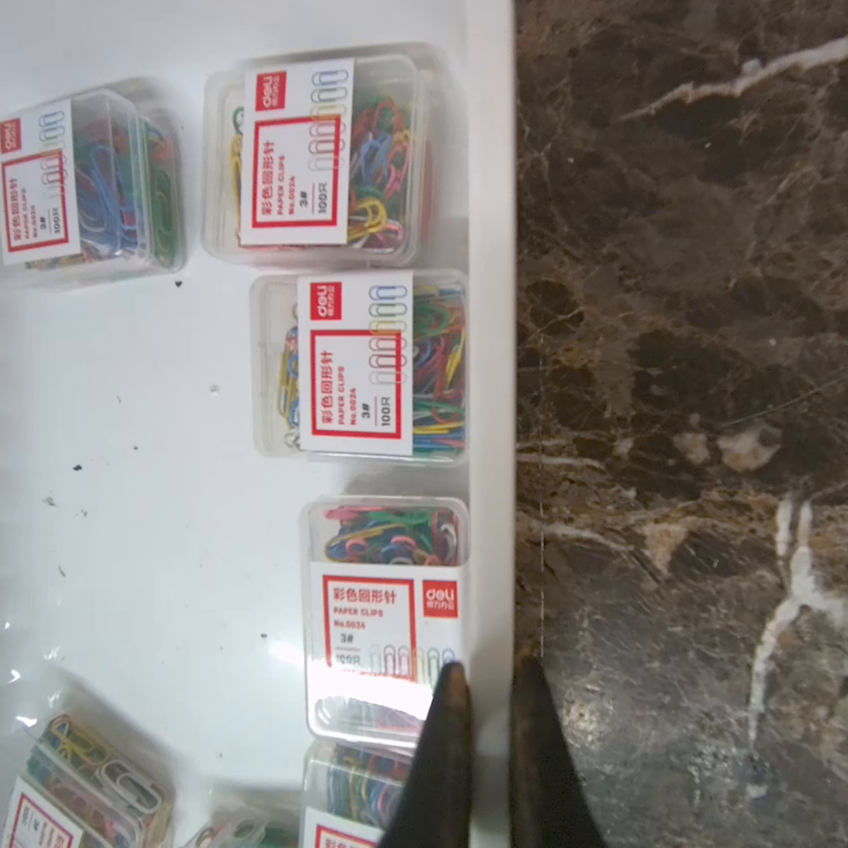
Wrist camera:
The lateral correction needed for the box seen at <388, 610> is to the left.
